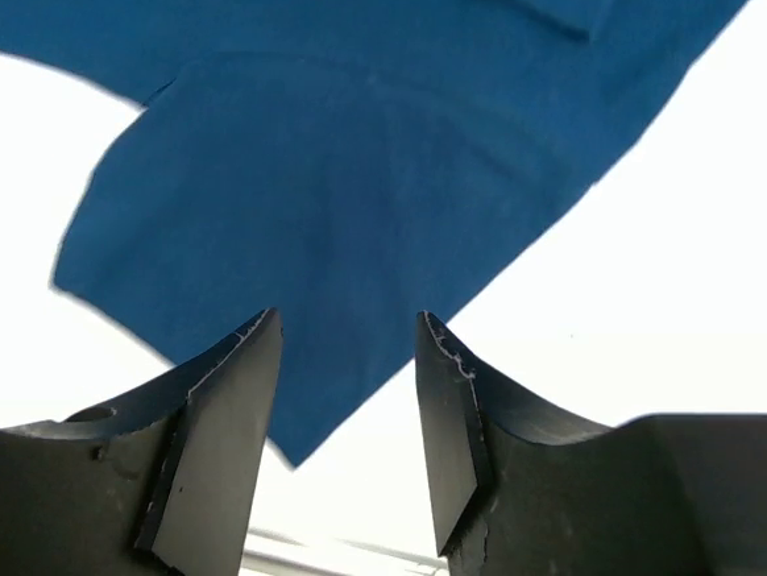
What's the approach-axis offset to the navy cloth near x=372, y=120 from the fingertips, in m?
0.11
